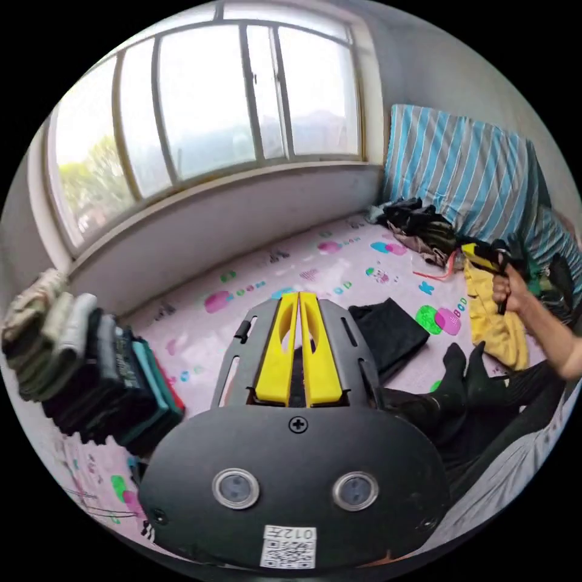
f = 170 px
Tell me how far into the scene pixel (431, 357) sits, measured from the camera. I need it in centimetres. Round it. Roughly 56cm from the viewpoint.
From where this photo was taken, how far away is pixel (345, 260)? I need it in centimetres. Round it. Looks like 109cm.
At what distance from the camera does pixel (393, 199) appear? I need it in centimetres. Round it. Close to 151cm.
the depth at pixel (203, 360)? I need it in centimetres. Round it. About 68cm.
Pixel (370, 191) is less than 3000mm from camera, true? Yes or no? yes
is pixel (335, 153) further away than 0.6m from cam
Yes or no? yes
